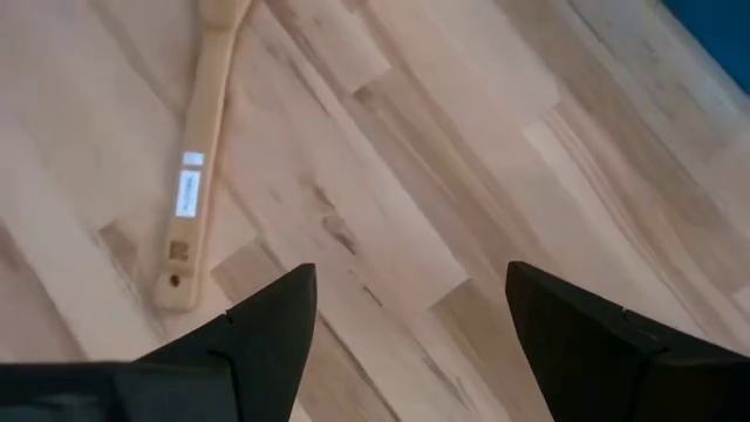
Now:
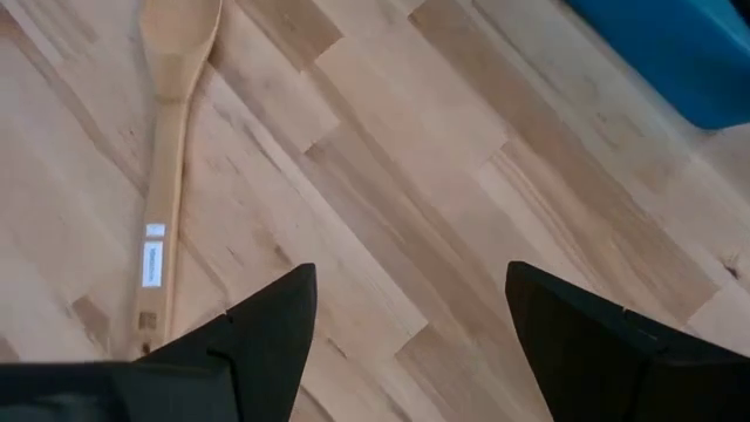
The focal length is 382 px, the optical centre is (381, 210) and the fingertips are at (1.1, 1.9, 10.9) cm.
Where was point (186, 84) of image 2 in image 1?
[235, 12]
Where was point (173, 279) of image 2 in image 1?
[208, 211]
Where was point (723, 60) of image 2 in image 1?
out of view
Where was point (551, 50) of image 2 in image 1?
[610, 13]
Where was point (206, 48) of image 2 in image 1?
out of view
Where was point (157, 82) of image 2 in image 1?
[205, 8]
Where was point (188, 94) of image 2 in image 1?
[236, 22]
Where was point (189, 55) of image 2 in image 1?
out of view
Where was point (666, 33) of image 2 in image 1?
out of view
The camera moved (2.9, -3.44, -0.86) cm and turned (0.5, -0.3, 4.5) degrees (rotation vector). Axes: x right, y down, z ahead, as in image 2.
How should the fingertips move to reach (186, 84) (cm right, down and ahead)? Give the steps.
Same point in image 1: (235, 12)
Lens distortion: small
With the camera's turn undone = (235, 12) rotated by (-0.5, 0.3, -4.5) degrees = (223, 28)
Disparity in y = 28 - 84 = -56 px
Pixels from centre = 28 - 210 = -182 px
Depth = (focal length * move down - pixels from centre * move ahead) / disparity = (382 * (-3.44) - (-182) * (-0.86)) / (-56) = (-1314.08 - 156.52) / (-56) = -1470.6 / (-56) = 26.3 cm
Right of the camera = (x - centre x) * depth / focal length = (186 - 381) * 26.3 / 382 = -13.4 cm
Down from the camera = (y - centre y) * depth / focal length = (84 - 210) * 26.3 / 382 = -8.7 cm
From the fingertips = (right, down, depth) - fingertips = (-13.4, -8.7, 26.3) - (1.1, 1.9, 10.9) = (-14.5, -10.6, 15.4) cm
Between the fingers? no
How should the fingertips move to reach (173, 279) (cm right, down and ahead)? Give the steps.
Same point in image 1: (208, 211)
Lens distortion: small
With the camera's turn undone = (208, 211) rotated by (-0.5, 0.3, -4.5) degrees = (211, 228)
Disparity in y = 228 - 279 = -51 px
Pixels from centre = 228 - 210 = 18 px
Depth = (focal length * move down - pixels from centre * move ahead) / disparity = (382 * (-3.44) - 18 * (-0.86)) / (-51) = (-1314.08 - (-15.48)) / (-51) = -1298.6 / (-51) = 25.5 cm
Right of the camera = (x - centre x) * depth / focal length = (173 - 381) * 25.5 / 382 = -13.9 cm
Down from the camera = (y - centre y) * depth / focal length = (279 - 210) * 25.5 / 382 = 4.6 cm
From the fingertips = (right, down, depth) - fingertips = (-13.9, 4.6, 25.5) - (1.1, 1.9, 10.9) = (-15.0, 2.7, 14.6) cm
Between the fingers? no
